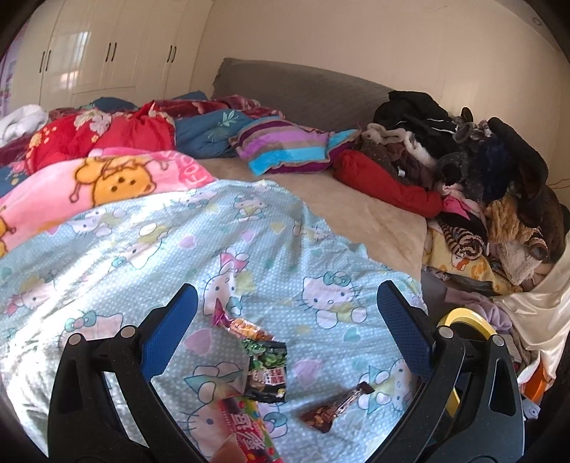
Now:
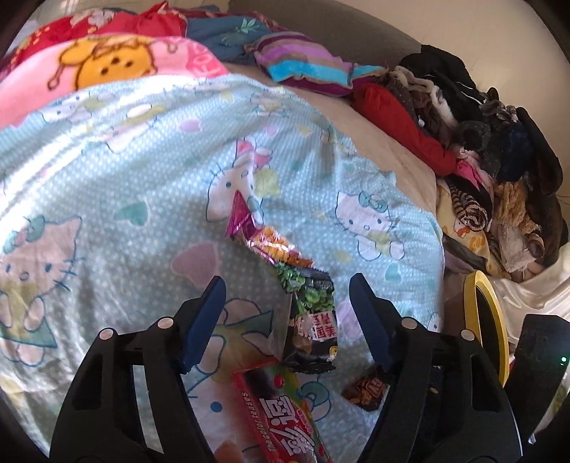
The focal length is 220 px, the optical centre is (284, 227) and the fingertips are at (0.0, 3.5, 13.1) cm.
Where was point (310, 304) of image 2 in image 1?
[269, 363]
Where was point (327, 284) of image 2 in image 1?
[282, 350]
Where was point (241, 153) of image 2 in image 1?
[224, 263]
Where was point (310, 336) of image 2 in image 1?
[263, 381]
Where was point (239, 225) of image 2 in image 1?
[219, 319]
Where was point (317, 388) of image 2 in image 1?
[278, 416]
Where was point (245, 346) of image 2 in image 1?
[228, 388]
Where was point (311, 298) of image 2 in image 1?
[270, 359]
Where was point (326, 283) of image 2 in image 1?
[282, 349]
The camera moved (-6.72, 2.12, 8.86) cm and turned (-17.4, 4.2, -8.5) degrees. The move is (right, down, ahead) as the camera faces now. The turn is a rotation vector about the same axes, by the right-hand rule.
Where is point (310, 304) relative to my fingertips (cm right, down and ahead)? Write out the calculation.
In image 1: (269, 363)
Lens distortion: too large to triangulate
Depth ≈ 14.2 cm
Right of the camera ≈ 1.8 cm
Down from the camera ≈ 5.3 cm
Offset = (right, down, depth) − fingertips = (1.8, 5.3, 14.2) − (0.0, 3.5, 13.1) = (1.8, 1.8, 1.1) cm
Between the fingers? no
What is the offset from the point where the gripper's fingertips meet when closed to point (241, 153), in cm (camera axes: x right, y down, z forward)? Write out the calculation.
In image 1: (224, 263)
Lens distortion: small
Corrected for the turn = (224, 263) rotated by (17.4, -4.2, 8.5) degrees = (206, 185)
Parallax in x = 206 − 241 = -35 px
Pixels from centre = 206 − 284 = -78 px
Depth = (focal length × move right − pixels from centre × move ahead) / parallax = (220 × (-6.72) − (-78) × 8.86) / (-35) = (-1478.4 − (-691.08)) / (-35) = -787.32 / (-35) = 22.5 cm
Right of the camera ≈ -4.7 cm
Down from the camera ≈ -7.9 cm
Offset = (right, down, depth) − fingertips = (-4.7, -7.9, 22.5) − (0.0, 3.5, 13.1) = (-4.7, -11.4, 9.4) cm
Between the fingers? no
